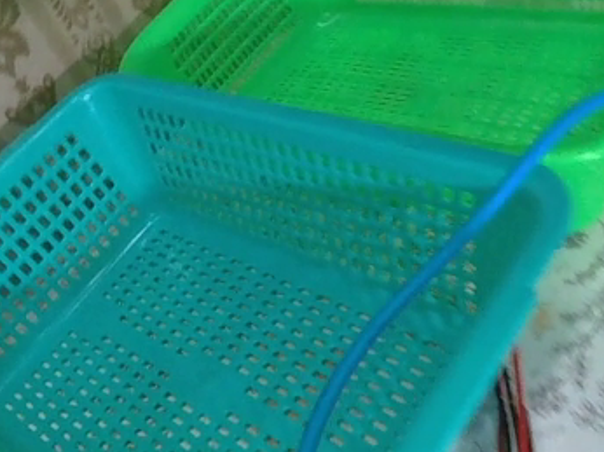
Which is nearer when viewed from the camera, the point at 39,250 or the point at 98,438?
the point at 98,438

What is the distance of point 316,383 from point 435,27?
33.6 centimetres

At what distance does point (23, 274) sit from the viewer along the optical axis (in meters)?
0.456

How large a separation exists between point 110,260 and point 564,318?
31.2 cm

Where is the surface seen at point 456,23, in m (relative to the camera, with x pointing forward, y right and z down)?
(0.565, 0.124, -0.162)

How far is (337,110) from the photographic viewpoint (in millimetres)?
540

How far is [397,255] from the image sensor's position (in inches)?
14.62

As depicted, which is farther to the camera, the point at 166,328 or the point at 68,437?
the point at 166,328

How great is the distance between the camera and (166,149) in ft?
1.534

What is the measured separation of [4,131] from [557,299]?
39.7cm

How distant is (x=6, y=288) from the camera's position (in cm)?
45.3

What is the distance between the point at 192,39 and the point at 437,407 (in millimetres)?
403

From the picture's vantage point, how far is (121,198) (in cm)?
50.4

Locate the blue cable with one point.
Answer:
(411,292)

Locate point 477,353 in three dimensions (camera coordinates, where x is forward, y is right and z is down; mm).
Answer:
(241, 62, 46)

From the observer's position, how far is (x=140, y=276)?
47.9 centimetres

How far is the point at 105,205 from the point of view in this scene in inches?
19.46

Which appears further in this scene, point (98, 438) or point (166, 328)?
point (166, 328)
